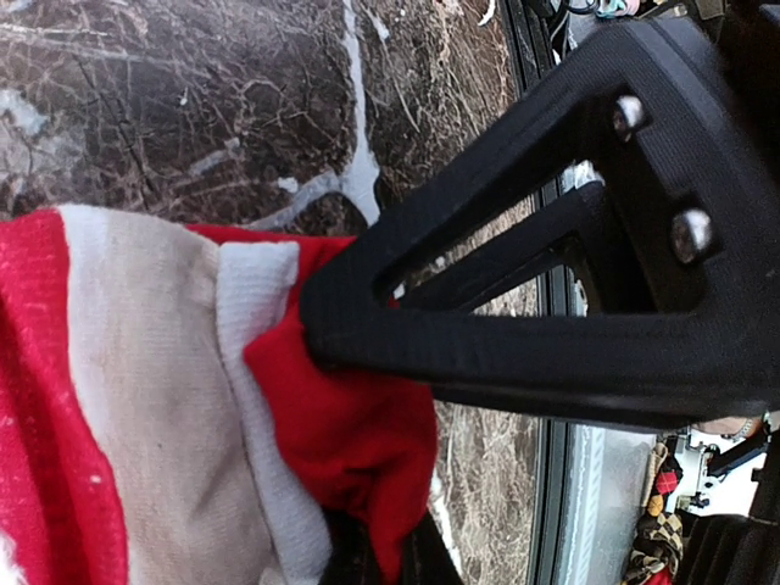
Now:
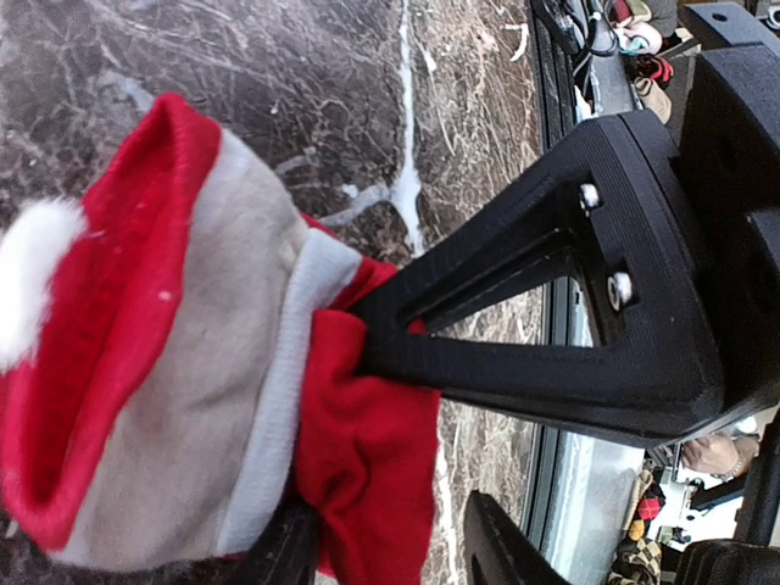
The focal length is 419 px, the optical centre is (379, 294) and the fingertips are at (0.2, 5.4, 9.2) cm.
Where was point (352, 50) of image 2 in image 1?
[282, 22]
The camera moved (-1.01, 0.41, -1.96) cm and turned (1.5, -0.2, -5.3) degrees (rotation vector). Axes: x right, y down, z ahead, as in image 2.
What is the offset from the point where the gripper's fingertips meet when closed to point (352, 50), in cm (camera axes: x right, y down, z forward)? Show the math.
In image 1: (282, 22)
Lens distortion: too large to triangulate
Estimated depth ≈ 11.2 cm
Right of the camera ≈ -0.8 cm
Down from the camera ≈ -7.4 cm
From the fingertips = (right, down, depth) − fingertips = (-0.8, -7.4, 11.2) − (0.2, 5.4, 9.2) = (-1.0, -12.8, 2.0) cm
Between the fingers? no
